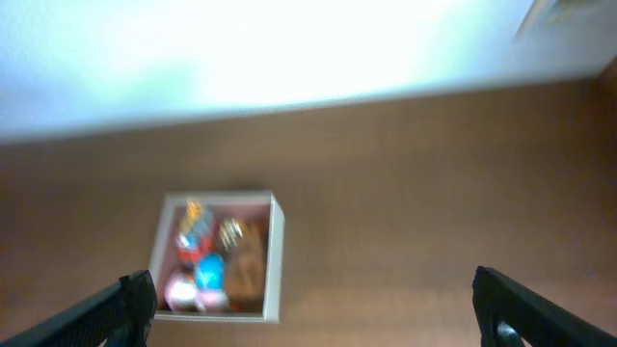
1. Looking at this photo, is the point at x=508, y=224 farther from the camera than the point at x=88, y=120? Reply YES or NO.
NO
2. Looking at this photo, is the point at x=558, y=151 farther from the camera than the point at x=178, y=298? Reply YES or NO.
YES
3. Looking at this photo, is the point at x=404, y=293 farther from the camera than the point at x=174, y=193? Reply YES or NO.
NO
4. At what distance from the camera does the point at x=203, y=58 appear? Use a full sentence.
In camera coordinates, the point at x=203, y=58 has a depth of 24.3 in.
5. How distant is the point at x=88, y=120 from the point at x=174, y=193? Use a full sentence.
Going straight from the point at x=174, y=193 to the point at x=88, y=120 covers 13.1 in.
